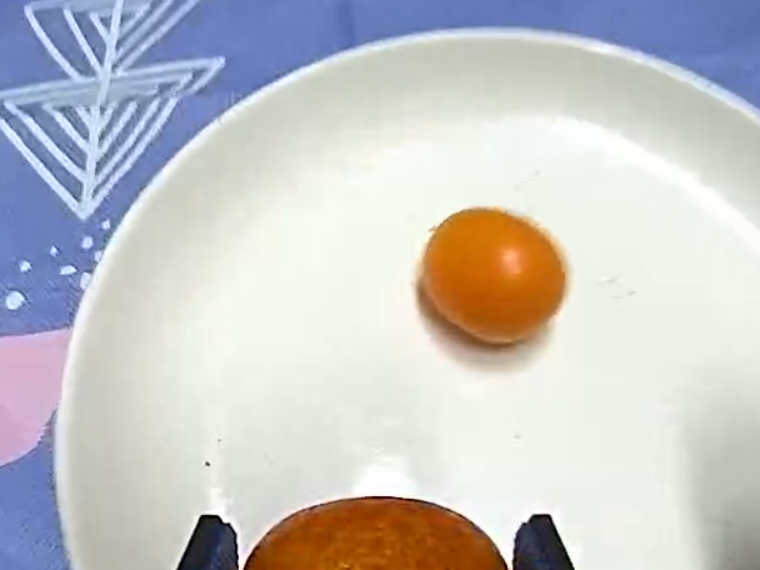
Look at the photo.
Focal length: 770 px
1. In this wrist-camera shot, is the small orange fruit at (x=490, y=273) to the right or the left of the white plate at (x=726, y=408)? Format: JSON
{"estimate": "left"}
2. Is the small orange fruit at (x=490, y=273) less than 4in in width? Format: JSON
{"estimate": true}
